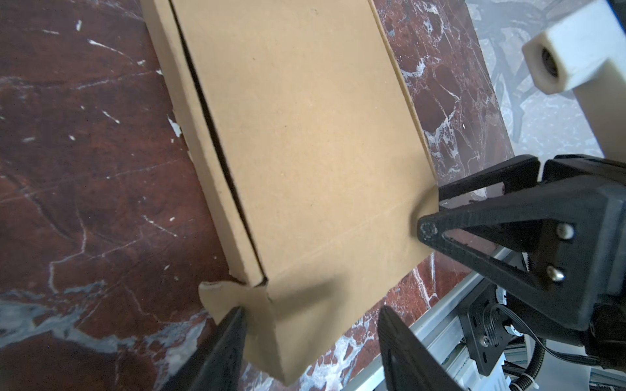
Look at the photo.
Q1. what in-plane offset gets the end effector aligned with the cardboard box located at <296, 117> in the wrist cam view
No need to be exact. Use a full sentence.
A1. Before approaching the cardboard box located at <296, 117>, the arm must first move 0.01 m to the left and 0.07 m up.

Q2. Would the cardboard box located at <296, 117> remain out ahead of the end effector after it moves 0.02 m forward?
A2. Yes.

